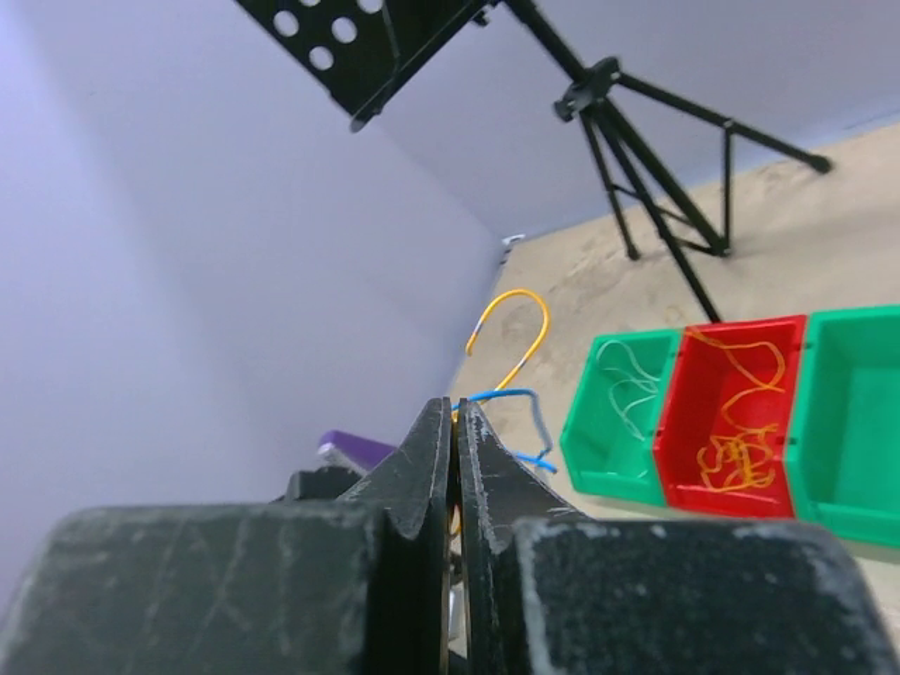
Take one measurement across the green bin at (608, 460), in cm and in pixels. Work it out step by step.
Physical size ~ 18.0 cm
Opposite edges: (610, 495), (626, 334)
Size in pixels = sqrt((626 - 610)**2 + (495 - 334)**2) = 162 px
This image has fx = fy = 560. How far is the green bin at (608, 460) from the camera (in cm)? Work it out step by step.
Distance from the camera = focal length * physical size / size in pixels = 560 * 18.0 / 162 = 62.2 cm
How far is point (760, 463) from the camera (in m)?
0.518
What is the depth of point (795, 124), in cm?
70.2
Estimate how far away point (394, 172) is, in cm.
105.1
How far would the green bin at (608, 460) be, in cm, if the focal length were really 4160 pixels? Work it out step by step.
Distance from the camera = focal length * physical size / size in pixels = 4160 * 18.0 / 162 = 462.2 cm
